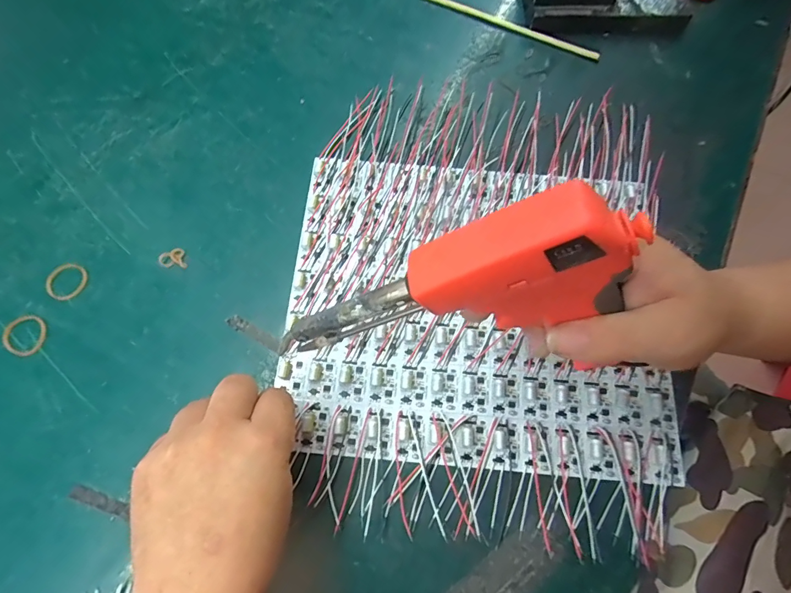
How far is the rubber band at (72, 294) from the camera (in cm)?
31.7
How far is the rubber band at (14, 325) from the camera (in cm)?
30.3
